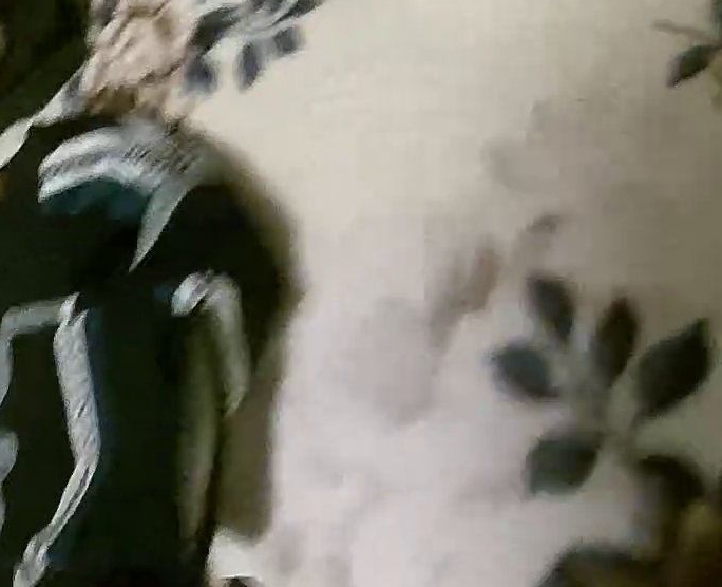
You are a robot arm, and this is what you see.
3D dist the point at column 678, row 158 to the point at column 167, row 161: 8.4 inches
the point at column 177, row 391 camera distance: 10.6 inches
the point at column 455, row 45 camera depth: 9.1 inches
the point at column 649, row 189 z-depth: 7.7 inches
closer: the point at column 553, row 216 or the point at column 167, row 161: The point at column 553, row 216
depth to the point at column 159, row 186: 11.2 inches
